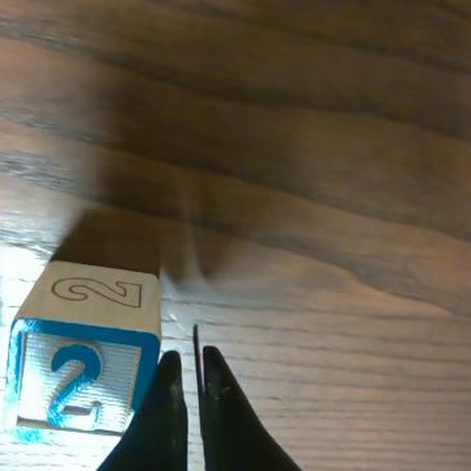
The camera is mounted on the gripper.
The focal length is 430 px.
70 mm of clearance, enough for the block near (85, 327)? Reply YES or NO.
YES
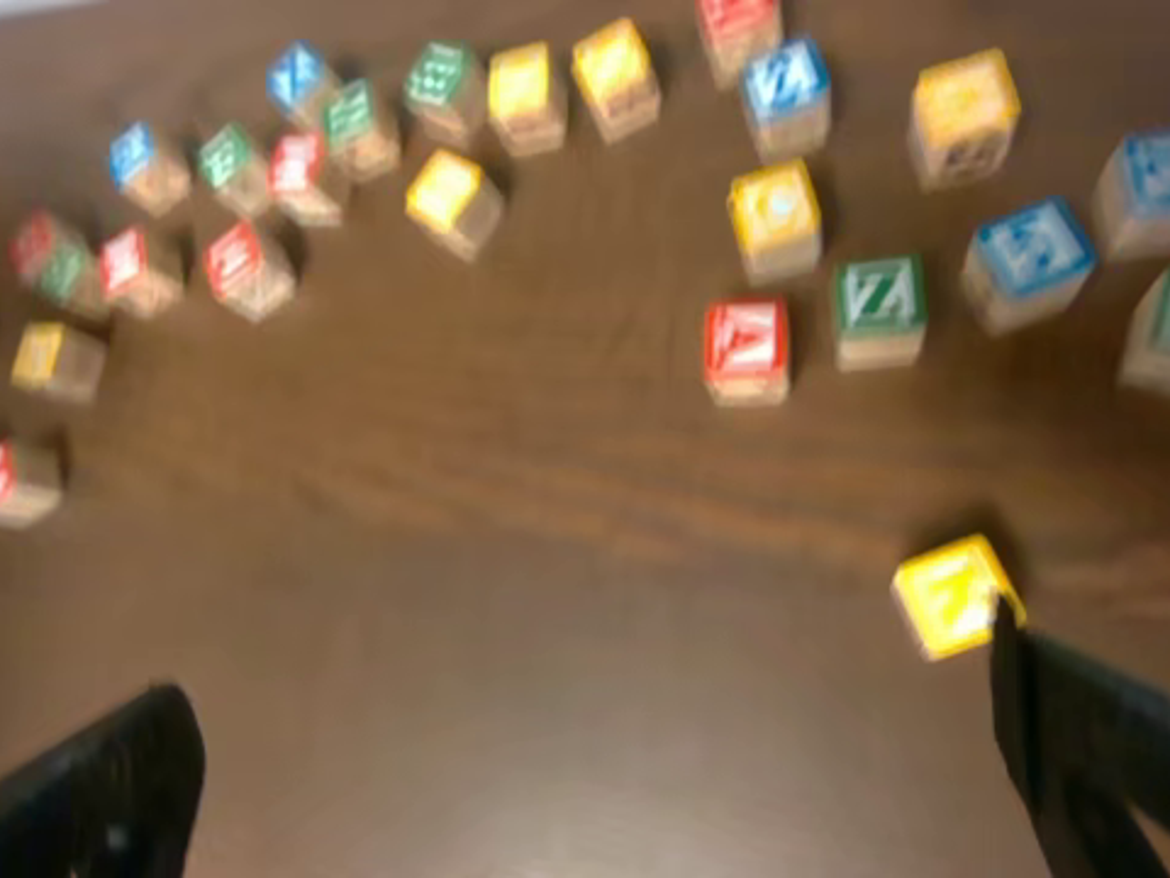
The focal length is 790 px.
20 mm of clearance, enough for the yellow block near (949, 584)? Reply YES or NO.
NO
